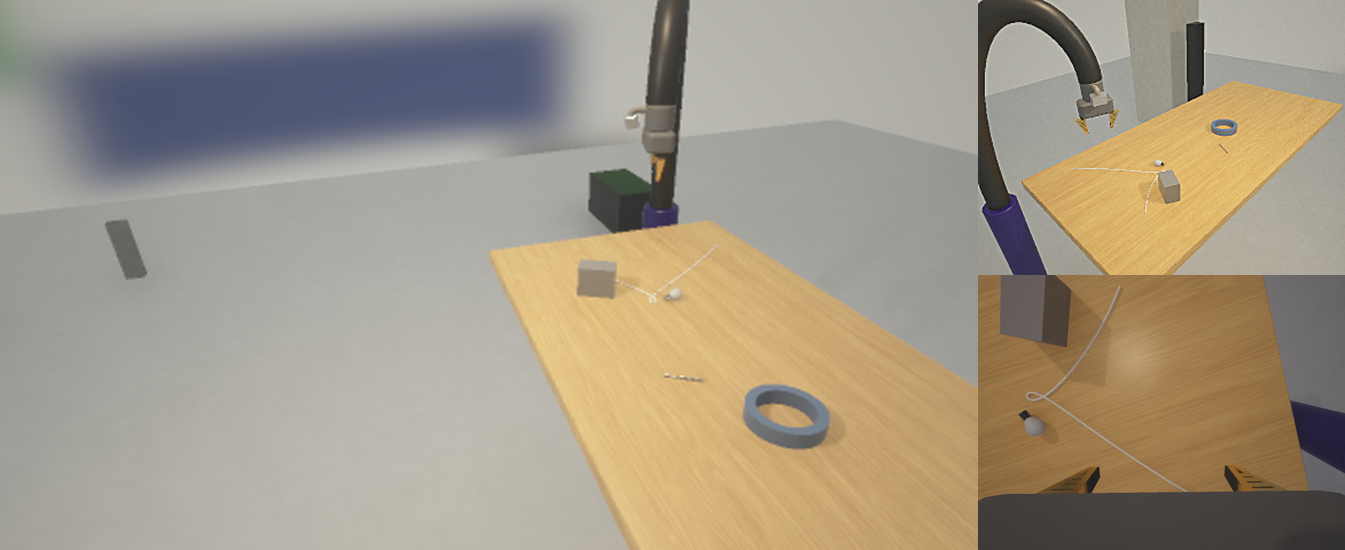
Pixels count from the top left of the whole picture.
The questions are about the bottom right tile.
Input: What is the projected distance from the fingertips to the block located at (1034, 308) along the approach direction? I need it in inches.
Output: 5.4 in
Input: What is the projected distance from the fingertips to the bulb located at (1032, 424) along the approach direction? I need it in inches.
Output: 6.8 in
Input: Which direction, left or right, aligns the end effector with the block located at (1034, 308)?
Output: left
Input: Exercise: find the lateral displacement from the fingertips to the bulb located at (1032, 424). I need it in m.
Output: left: 0.171 m
